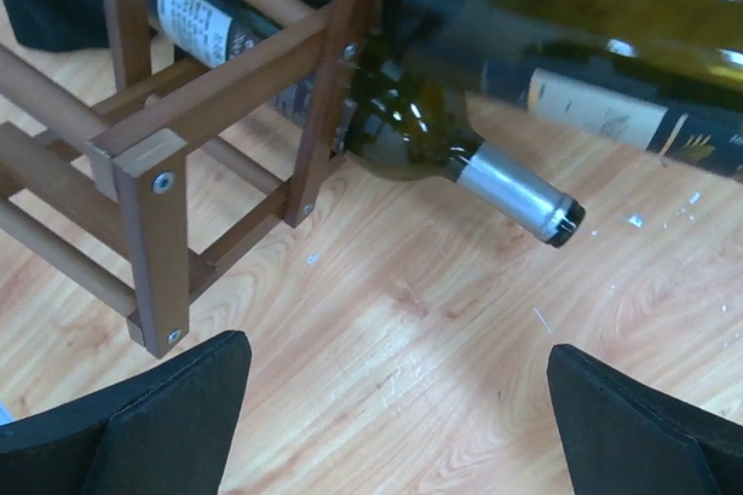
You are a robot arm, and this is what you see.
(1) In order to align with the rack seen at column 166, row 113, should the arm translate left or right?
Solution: Left, no doubt.
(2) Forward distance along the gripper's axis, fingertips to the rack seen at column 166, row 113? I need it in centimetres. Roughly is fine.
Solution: The rack seen at column 166, row 113: 6cm.
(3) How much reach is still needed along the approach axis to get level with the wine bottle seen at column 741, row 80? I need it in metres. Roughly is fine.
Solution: Around 0.08m forward.
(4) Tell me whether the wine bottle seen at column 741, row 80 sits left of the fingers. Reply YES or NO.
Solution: NO
